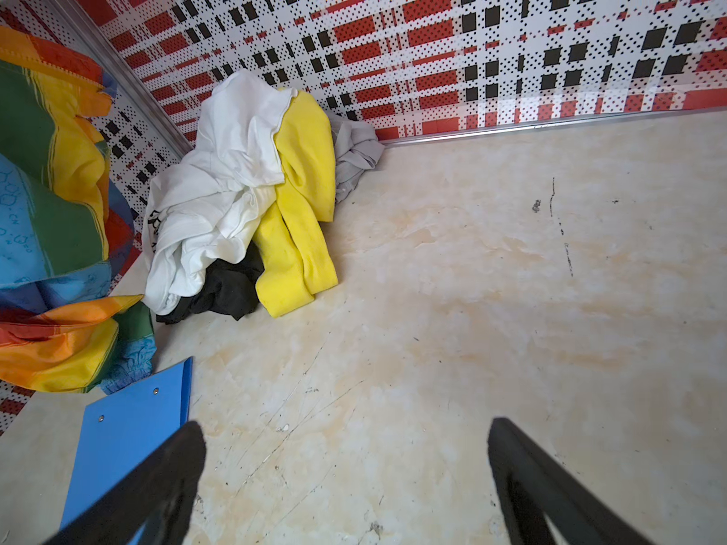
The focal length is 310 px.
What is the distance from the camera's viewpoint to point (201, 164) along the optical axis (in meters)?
0.42

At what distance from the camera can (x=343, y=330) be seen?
37.9 centimetres

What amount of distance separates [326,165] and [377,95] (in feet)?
0.65

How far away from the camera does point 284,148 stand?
1.401 feet

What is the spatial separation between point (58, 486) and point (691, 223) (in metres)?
0.78

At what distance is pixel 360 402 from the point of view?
1.071 ft

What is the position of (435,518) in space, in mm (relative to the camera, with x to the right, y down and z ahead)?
(58, 189, 258)

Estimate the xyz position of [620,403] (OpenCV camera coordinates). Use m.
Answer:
(0.209, 0.100, 0.263)

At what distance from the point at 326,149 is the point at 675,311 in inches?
16.89

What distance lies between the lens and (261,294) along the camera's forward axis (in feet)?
1.29

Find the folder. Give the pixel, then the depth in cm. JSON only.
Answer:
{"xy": [125, 448], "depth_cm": 36.8}

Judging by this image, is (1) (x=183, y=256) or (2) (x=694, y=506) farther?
(1) (x=183, y=256)

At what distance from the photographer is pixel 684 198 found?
34.2cm

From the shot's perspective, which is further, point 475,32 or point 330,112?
point 330,112

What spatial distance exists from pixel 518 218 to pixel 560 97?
23.5 cm

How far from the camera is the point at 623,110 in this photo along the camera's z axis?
454mm

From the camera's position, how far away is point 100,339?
35.7 centimetres

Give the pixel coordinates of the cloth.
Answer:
(2,165)

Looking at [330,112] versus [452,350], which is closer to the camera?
[452,350]
